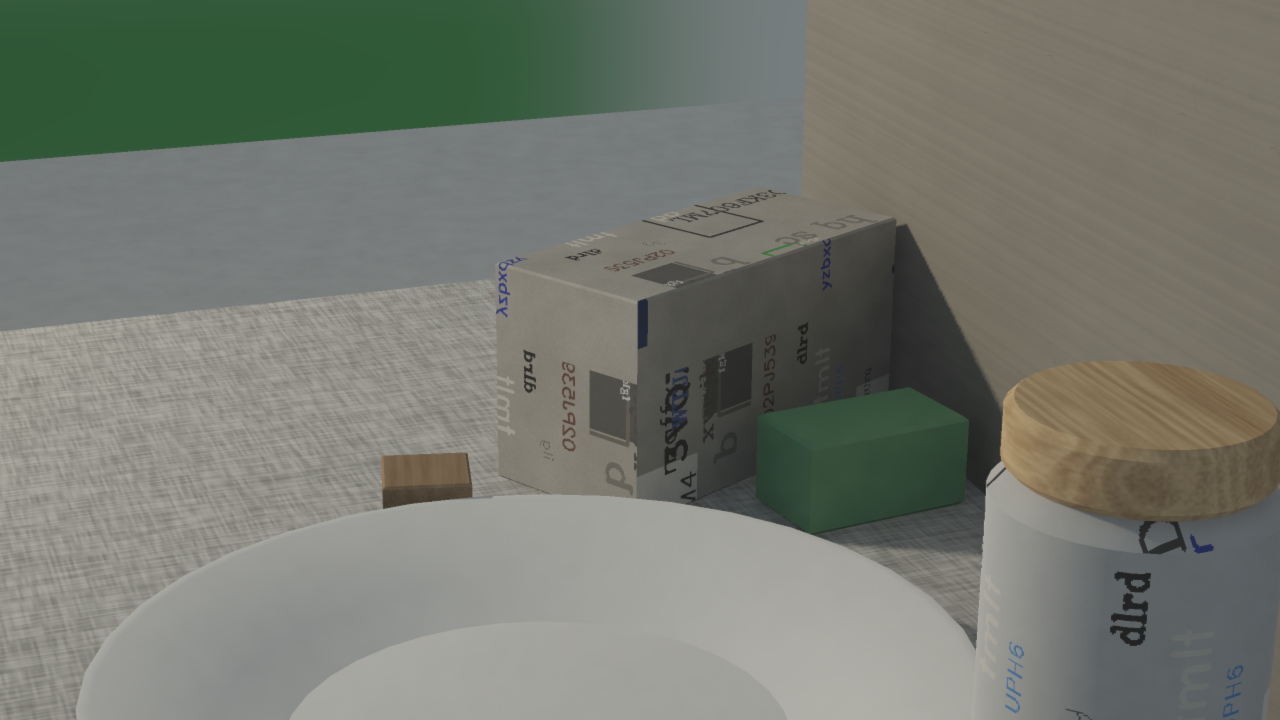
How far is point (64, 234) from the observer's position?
4325mm

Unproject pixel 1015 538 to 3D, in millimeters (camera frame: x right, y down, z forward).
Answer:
(76, 36, 440)

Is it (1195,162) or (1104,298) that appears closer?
(1195,162)

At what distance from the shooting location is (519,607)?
2.039 feet

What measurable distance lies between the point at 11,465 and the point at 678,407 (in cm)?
23.0

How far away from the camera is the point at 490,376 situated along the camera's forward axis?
0.824 metres

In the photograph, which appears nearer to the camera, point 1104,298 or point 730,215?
point 1104,298

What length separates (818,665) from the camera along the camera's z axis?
582mm

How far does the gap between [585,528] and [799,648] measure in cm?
8.5

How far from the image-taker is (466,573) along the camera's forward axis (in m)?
0.630

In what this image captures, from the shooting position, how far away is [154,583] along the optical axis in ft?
2.130

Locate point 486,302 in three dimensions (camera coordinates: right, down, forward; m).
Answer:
(-0.064, -0.024, 0.911)

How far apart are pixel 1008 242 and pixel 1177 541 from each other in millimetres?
270

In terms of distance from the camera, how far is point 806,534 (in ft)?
2.066

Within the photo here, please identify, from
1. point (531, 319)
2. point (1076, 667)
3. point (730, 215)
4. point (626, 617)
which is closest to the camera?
point (1076, 667)

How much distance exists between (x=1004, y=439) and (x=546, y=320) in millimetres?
270

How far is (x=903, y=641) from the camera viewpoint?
0.576 meters
